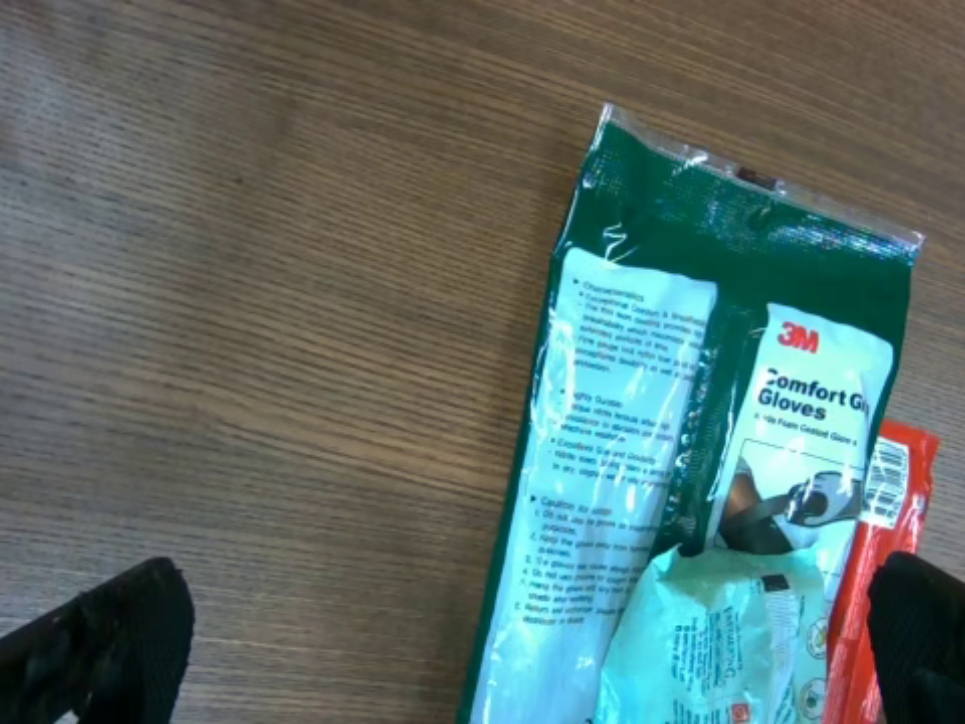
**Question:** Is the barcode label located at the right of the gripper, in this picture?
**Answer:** Yes.

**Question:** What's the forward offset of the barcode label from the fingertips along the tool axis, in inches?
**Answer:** 5.1

